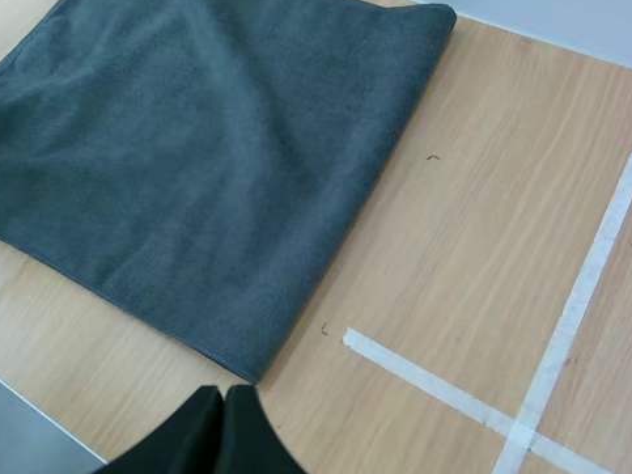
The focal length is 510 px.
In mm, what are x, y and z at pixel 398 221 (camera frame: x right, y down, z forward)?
(58, -10, 364)

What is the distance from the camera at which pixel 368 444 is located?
294 millimetres

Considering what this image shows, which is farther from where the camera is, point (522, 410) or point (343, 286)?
point (343, 286)

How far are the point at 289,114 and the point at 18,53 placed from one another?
27.4 centimetres

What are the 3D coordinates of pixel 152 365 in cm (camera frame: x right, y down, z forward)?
(-10.8, 8.5, 32.3)

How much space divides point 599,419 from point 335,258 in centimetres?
18.6

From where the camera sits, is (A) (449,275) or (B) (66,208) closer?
(A) (449,275)

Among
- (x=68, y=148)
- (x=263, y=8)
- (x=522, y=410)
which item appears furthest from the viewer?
(x=263, y=8)

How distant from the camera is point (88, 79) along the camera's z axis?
44.3 cm

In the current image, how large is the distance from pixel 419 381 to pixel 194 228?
0.187 metres

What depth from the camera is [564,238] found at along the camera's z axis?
0.350m

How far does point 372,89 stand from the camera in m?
0.416

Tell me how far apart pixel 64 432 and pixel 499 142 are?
0.366 m

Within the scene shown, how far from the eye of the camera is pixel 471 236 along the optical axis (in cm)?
35.6

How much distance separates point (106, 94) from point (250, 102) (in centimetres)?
12.8

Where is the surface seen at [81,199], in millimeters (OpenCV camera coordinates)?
(-181, -29, 382)

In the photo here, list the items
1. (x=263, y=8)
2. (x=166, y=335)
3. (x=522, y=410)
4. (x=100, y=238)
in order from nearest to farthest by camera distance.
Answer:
1. (x=522, y=410)
2. (x=166, y=335)
3. (x=100, y=238)
4. (x=263, y=8)

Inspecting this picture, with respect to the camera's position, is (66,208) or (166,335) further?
(66,208)

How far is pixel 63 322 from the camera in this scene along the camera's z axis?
34.1 cm

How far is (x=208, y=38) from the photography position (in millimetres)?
452

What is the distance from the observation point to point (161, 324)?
0.333 metres

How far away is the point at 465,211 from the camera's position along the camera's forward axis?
14.37 inches

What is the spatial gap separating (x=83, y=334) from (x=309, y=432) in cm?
16.9
